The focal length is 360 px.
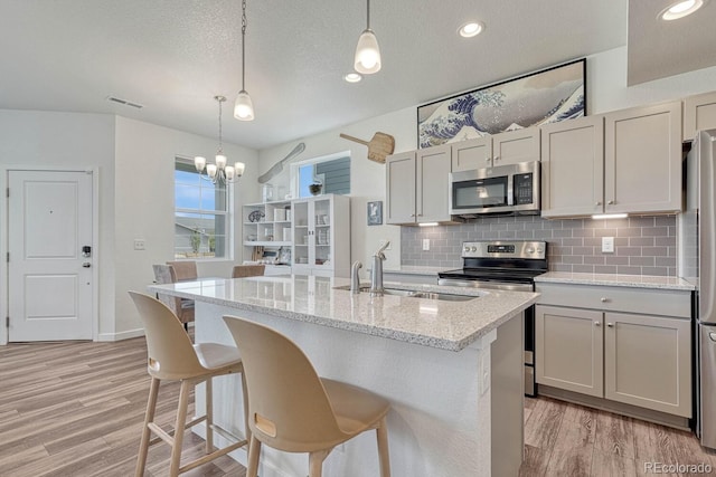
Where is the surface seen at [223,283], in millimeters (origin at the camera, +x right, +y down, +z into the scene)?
(-818, 272, 2193)

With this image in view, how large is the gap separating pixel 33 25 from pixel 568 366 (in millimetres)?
4513

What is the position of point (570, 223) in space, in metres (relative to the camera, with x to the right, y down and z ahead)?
(1.79, -0.12, 3.04)

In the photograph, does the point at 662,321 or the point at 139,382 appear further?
the point at 139,382

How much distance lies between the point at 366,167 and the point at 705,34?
3.06 meters

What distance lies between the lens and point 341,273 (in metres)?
4.55

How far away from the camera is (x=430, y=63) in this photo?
306 centimetres

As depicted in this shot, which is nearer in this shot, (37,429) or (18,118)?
(37,429)

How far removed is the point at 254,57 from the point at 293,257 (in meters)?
2.63

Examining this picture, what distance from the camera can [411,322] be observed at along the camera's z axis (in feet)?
3.76

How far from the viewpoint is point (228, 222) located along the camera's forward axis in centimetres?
581

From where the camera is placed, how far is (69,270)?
4418mm

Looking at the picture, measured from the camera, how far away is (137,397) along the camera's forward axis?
2.79 meters

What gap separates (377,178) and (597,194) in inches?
91.2

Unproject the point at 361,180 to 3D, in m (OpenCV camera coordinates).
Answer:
(0.05, -0.73, 4.52)

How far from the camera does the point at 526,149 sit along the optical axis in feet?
9.86

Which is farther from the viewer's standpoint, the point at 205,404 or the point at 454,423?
the point at 205,404

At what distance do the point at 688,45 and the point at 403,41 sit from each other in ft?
6.01

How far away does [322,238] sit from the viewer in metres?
4.69

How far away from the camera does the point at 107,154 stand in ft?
14.5

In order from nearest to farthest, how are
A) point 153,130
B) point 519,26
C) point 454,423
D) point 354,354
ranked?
1. point 454,423
2. point 354,354
3. point 519,26
4. point 153,130

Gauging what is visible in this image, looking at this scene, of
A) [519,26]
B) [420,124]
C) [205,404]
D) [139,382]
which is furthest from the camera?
[420,124]

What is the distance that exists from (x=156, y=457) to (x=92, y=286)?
10.9 feet
